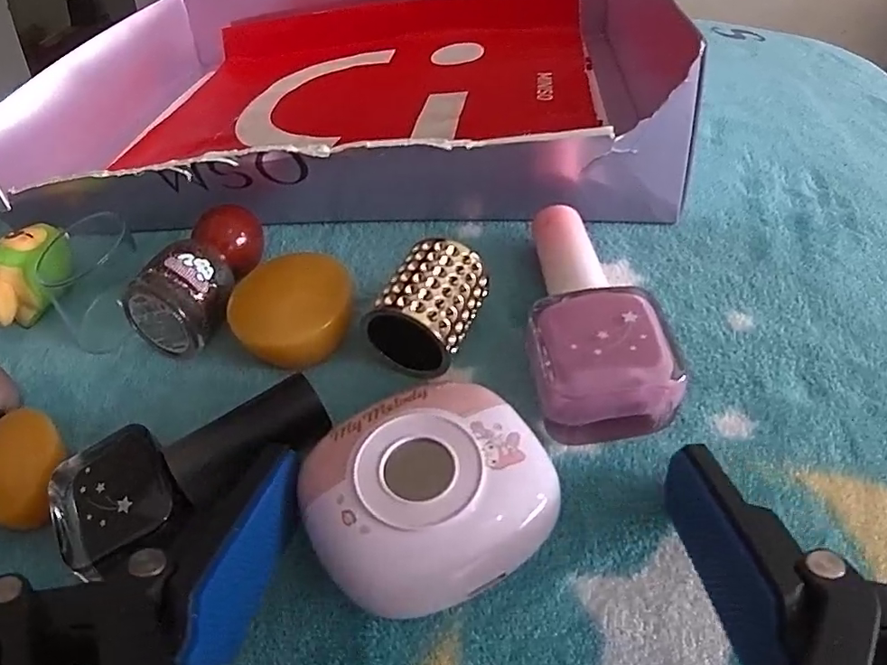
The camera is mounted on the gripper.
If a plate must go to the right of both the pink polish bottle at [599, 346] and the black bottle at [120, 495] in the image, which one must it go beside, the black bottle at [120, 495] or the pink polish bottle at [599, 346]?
the pink polish bottle
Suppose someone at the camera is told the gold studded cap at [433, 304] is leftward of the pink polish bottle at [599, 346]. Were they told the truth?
yes
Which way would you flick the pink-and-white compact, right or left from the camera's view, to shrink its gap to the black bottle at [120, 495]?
left
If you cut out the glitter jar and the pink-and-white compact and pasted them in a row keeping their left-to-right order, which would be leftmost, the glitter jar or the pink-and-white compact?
the glitter jar
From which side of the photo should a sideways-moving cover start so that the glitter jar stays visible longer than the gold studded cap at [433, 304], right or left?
right
